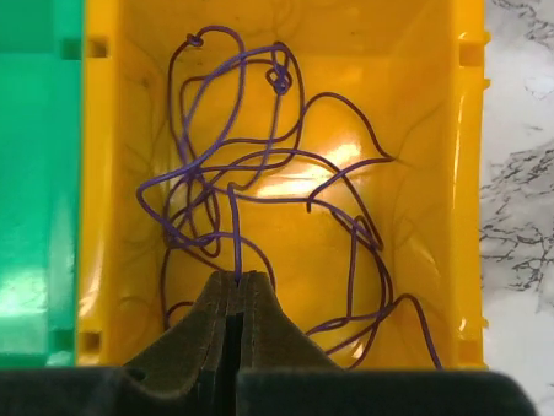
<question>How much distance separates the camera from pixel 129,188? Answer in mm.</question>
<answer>158 millimetres</answer>
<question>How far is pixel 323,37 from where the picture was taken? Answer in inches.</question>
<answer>7.8 inches</answer>
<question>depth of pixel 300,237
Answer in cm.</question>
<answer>21.7 centimetres</answer>
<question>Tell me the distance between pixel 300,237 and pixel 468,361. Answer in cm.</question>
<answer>9.3 centimetres</answer>
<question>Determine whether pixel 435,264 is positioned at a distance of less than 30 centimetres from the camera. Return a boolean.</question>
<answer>true</answer>
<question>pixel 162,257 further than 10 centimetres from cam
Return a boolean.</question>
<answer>true</answer>
